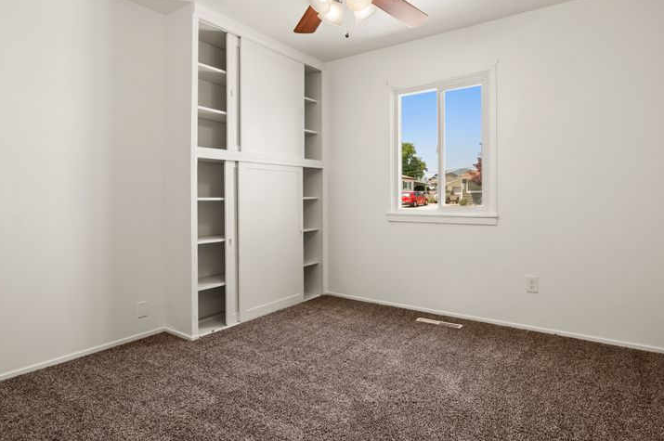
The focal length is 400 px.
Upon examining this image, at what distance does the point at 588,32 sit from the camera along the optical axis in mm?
2510

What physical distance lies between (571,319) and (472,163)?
1.40m

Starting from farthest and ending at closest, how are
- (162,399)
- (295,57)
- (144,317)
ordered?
(295,57) > (144,317) > (162,399)

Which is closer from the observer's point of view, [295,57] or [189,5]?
[189,5]

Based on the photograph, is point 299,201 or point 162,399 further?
point 299,201

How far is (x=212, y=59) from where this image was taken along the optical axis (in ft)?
11.5

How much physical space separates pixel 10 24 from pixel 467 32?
3074 millimetres

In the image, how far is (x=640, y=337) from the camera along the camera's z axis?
8.07 ft

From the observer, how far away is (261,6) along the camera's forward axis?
114 inches

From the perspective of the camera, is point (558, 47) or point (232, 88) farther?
point (232, 88)

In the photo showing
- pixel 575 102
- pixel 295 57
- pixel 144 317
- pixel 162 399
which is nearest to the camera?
pixel 162 399

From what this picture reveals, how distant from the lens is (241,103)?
3.28m

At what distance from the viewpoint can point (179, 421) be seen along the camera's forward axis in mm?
1957

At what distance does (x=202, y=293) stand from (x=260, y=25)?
2334mm

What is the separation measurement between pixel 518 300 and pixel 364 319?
48.7 inches

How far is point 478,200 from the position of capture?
3210mm

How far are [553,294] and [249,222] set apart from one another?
244 cm

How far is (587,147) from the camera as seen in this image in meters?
2.57

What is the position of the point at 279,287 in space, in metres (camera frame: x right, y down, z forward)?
(-0.45, 0.59, 3.70)

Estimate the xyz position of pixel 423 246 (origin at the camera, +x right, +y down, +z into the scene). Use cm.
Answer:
(84, 22, 348)

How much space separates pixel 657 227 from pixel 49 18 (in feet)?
13.4

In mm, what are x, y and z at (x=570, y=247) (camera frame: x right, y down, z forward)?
(1725, 192, 2688)

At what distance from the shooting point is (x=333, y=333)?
304 cm
